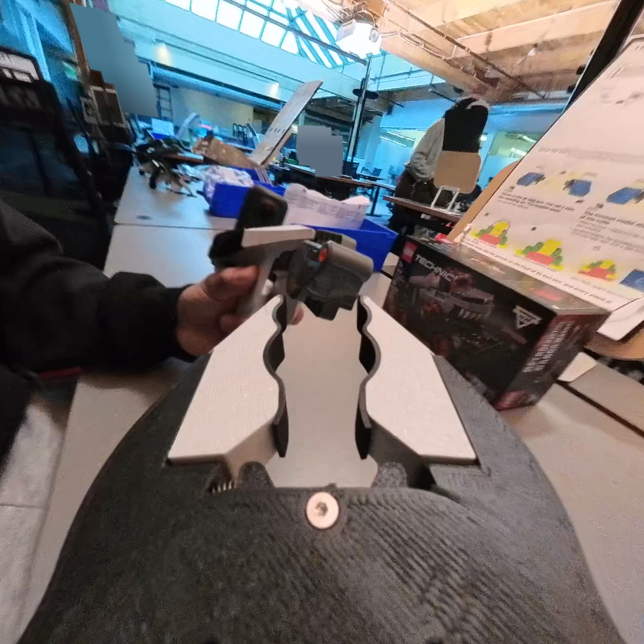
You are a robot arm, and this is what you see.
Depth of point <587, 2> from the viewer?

I'd say 3.720 metres.

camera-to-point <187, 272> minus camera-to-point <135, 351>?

Looks like 0.232 metres.

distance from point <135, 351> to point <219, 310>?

Around 0.118 metres, point to point.

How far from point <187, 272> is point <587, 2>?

6.646 metres

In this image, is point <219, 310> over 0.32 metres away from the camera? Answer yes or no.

no

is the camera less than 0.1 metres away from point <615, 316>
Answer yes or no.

no

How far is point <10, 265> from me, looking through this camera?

Estimated at 0.273 metres.

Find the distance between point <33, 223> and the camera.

The camera is 0.308 metres from point <33, 223>.

